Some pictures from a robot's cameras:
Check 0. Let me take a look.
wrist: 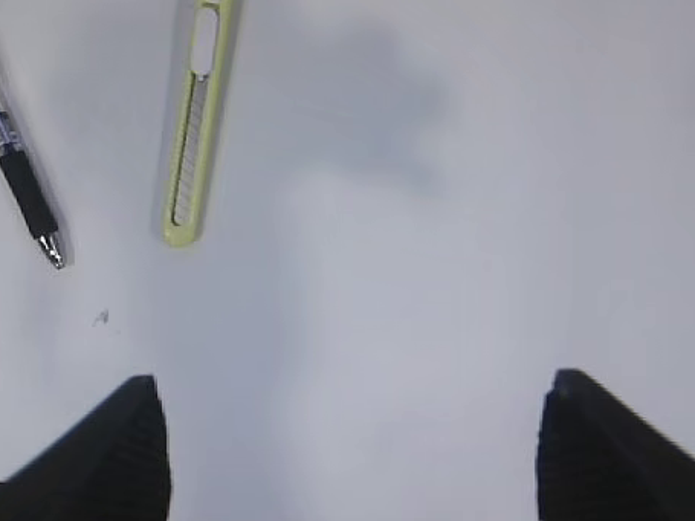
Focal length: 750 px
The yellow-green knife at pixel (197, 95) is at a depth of 32 cm.
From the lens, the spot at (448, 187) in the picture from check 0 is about 33 cm away.
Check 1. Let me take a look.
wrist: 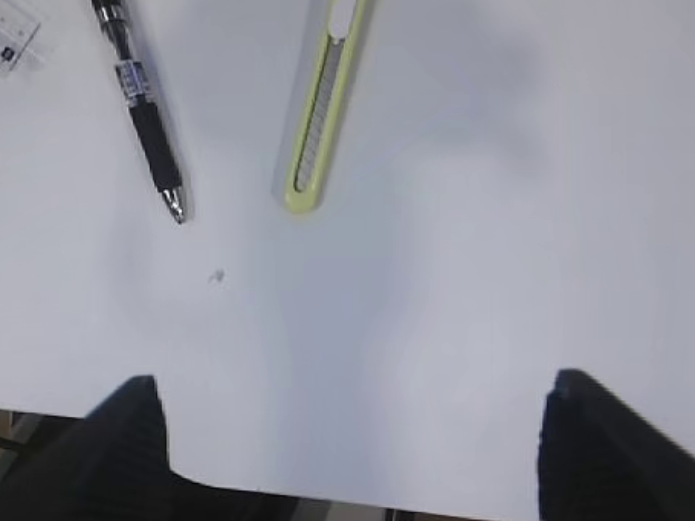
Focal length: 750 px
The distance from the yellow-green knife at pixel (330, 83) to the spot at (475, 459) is 17 cm.
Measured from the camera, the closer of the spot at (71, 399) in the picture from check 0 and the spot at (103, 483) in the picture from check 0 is the spot at (103, 483) in the picture from check 0.
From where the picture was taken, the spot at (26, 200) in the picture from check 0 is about 32 cm away.
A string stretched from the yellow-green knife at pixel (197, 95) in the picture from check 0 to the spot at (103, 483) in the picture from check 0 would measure 25 cm.
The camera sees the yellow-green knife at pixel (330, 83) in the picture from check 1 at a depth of 31 cm.
